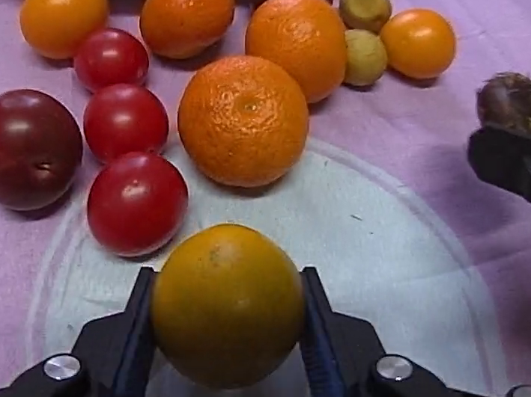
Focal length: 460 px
### I'd like the distance from the camera to the dark round fruit at 27,143. (Unit: inches) Just the number.
5.2

### For a two-finger grasp, how wide is the orange fruit at 243,113 in inches? Just the number.
1.7

### What's the range from the camera to the red cherry tomato at 139,194 in inches? Just the number.
5.2

